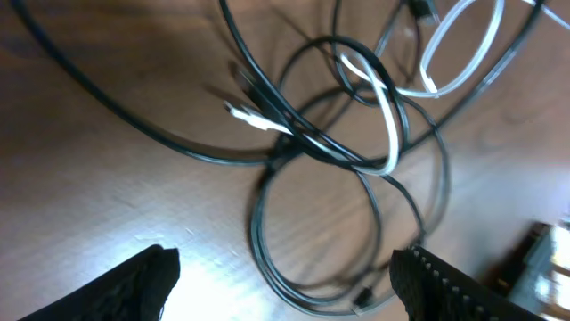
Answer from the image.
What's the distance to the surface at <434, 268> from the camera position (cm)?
Maybe 7.7 cm.
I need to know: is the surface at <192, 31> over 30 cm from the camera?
No.
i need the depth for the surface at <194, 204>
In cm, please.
The depth is 17.8 cm.
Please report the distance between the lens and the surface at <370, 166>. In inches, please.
I'd say 9.9 in.
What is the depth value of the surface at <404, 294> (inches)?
I'd say 3.7 in.
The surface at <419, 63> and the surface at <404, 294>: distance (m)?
0.257 m
